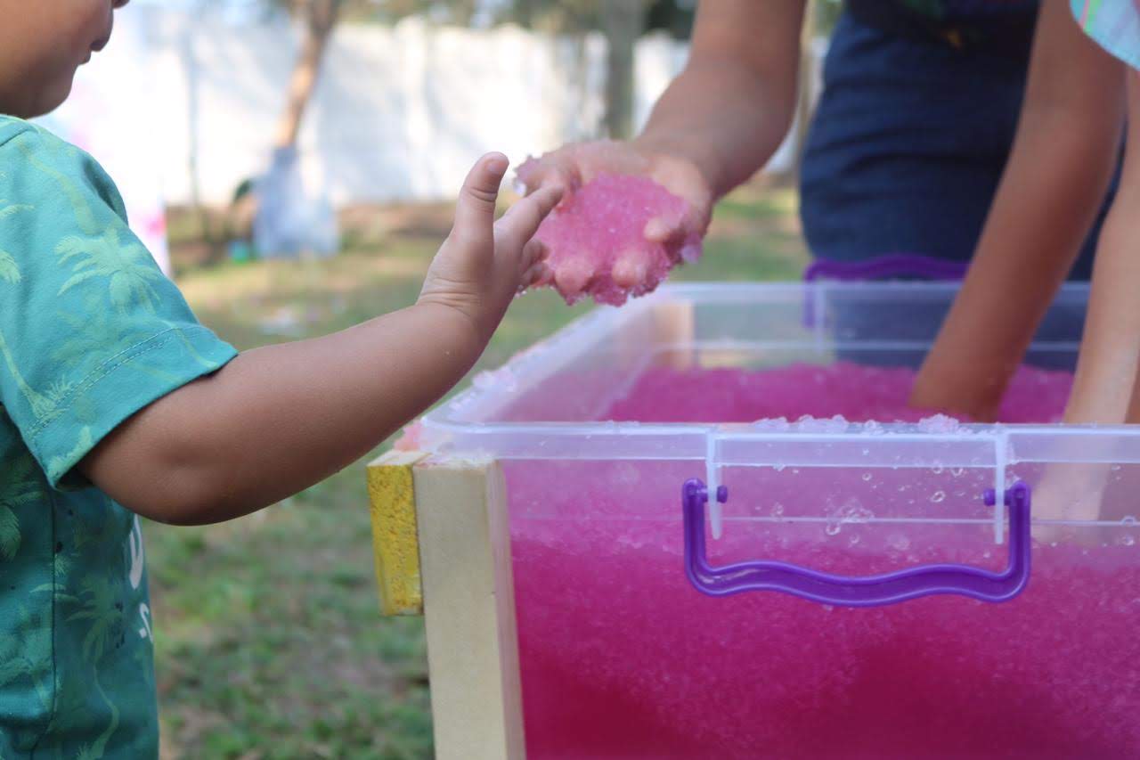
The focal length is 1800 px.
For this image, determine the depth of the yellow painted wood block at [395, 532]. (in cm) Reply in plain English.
Relative to the camera, the yellow painted wood block at [395, 532] sits at a depth of 87.5 cm.
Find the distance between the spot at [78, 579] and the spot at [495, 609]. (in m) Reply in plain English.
The distance separating the spot at [78, 579] and the spot at [495, 609] is roughly 0.208 m.
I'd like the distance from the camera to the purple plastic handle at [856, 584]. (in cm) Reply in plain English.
From the lens, the purple plastic handle at [856, 584] is about 84.4 cm away.
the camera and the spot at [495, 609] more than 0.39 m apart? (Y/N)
Y.
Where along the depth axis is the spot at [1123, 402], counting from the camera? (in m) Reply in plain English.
In camera coordinates, the spot at [1123, 402] has a depth of 0.942 m.
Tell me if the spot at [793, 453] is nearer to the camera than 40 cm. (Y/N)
N.
